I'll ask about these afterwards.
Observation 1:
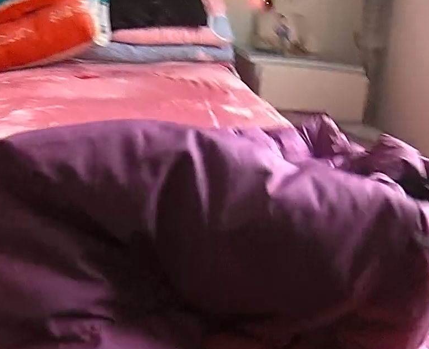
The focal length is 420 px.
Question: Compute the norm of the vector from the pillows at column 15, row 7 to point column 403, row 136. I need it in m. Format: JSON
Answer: {"result_m": 1.63}

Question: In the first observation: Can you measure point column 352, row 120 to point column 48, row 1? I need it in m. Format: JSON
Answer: {"result_m": 1.28}

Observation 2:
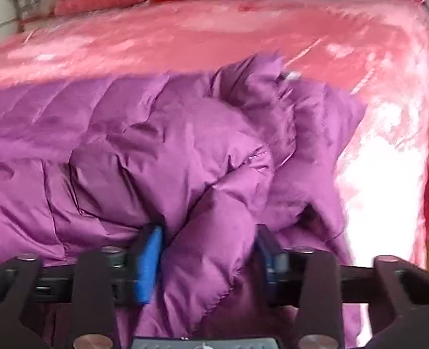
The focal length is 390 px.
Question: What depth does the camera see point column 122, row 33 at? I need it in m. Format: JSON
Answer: {"result_m": 0.92}

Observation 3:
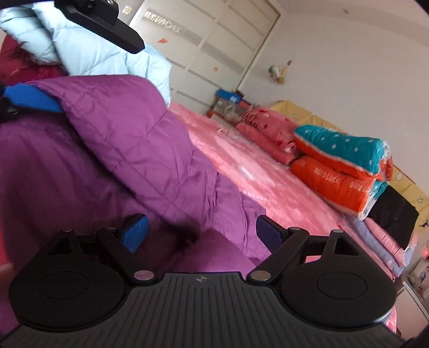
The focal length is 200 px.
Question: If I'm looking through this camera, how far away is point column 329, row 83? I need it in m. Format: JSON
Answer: {"result_m": 1.52}

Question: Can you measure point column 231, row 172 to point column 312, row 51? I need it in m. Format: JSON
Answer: {"result_m": 2.10}

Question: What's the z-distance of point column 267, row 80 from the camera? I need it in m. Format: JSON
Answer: {"result_m": 2.13}

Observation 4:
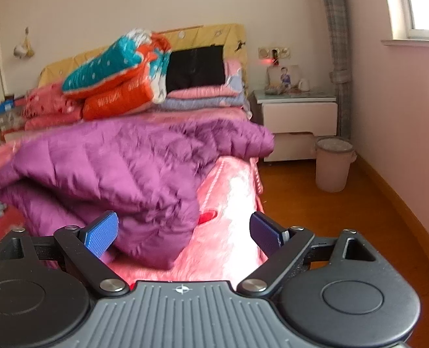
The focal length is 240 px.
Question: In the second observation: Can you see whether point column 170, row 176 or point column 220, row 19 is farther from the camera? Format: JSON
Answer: {"result": "point column 220, row 19"}

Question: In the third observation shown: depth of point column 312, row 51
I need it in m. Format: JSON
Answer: {"result_m": 1.68}

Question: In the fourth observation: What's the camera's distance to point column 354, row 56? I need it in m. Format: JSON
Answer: {"result_m": 1.42}

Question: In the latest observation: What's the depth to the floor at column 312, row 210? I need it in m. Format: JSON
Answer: {"result_m": 1.28}

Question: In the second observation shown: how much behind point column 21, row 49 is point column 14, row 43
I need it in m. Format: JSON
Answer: {"result_m": 0.19}

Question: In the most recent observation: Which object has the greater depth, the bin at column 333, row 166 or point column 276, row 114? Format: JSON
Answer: {"result": "point column 276, row 114"}

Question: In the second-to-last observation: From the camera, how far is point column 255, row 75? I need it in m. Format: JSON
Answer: {"result_m": 2.28}

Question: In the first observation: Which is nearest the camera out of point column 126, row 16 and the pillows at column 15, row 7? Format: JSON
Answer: {"result": "pillows at column 15, row 7"}

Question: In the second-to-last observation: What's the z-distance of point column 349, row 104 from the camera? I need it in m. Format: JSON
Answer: {"result_m": 1.36}

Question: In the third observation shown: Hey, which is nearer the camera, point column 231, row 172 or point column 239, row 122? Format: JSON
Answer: {"result": "point column 231, row 172"}

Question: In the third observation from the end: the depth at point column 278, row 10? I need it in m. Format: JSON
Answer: {"result_m": 0.97}

